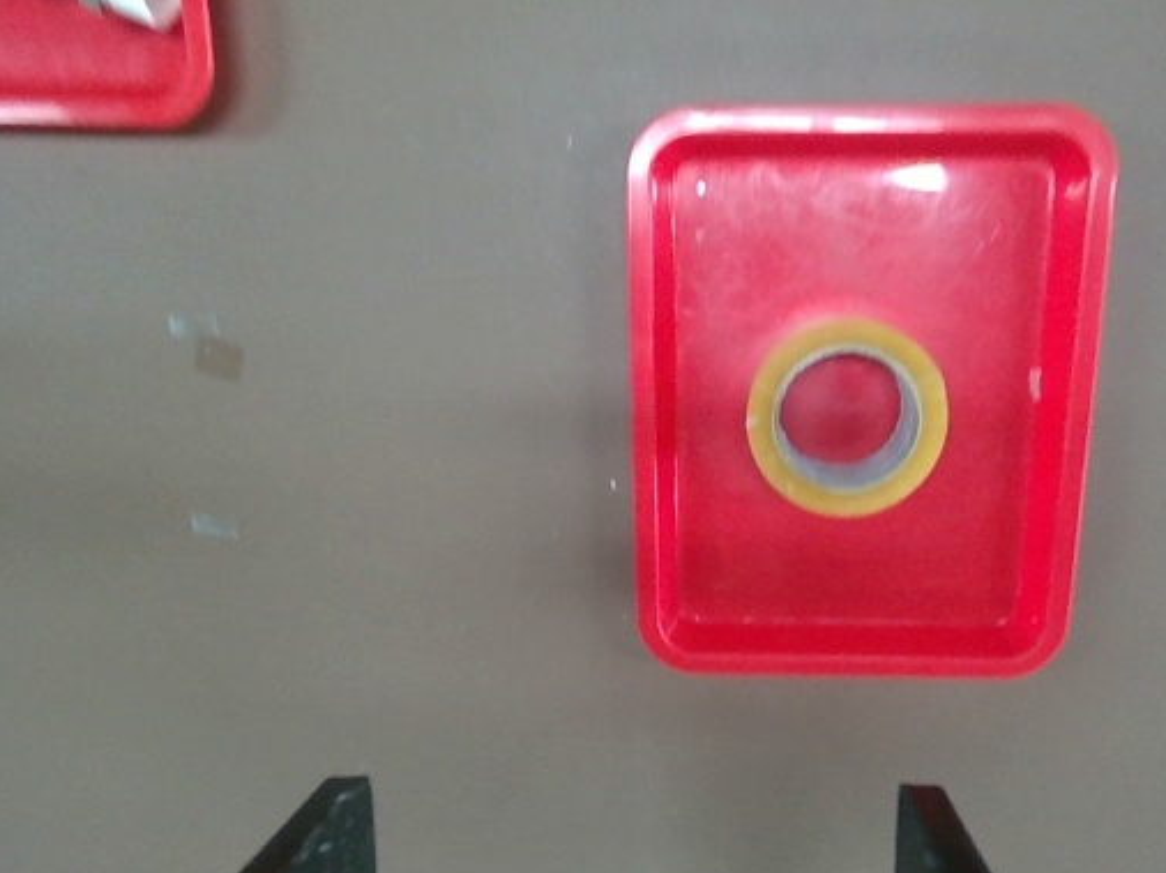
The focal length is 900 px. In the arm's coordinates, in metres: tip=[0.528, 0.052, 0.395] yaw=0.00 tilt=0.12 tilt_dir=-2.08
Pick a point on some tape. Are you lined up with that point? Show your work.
Tape: at (846, 489)
Spot straight below the gripper: (716, 433)
Error right in the picture: about 0.076 m
Error up in the picture: about -0.023 m
Picture right, in the arm's axes = (cos(yaw), sin(yaw)) = (cos(0.00), sin(0.00)) = (1.000, 0.000)
Picture up, in the arm's axes = (-sin(yaw), cos(yaw)) = (0.000, 1.000)
Move = error right * picture right + error up * picture up = 0.076 * (1.000, 0.000) + (-0.023) * (0.000, 1.000) = (0.076, -0.023) m
New position = tip + move = (0.528, 0.052) + (0.076, -0.023) = (0.604, 0.029) m
Distance to move = sqrt(0.076^2 + (-0.023)^2) = 0.079 m
Lined up (within 0.02 m)? 0.079 >= 0.02, so no
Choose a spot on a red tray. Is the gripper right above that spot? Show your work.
Red tray: at (922, 245)
Spot straight below the gripper: (716, 433)
Error right in the picture: about 0.121 m
Error up in the picture: about 0.112 m
Picture right, in the arm's axes = (cos(yaw), sin(yaw)) = (cos(0.00), sin(0.00)) = (1.000, 0.000)
Picture up, in the arm's axes = (-sin(yaw), cos(yaw)) = (0.000, 1.000)
Move = error right * picture right + error up * picture up = 0.121 * (1.000, 0.000) + 0.112 * (0.000, 1.000) = (0.121, 0.112) m
New position = tip + move = (0.528, 0.052) + (0.121, 0.112) = (0.649, 0.164) m
Distance to move = sqrt(0.121^2 + 0.112^2) = 0.165 m
Lined up (within 0.02 m)? 0.165 >= 0.02, so no
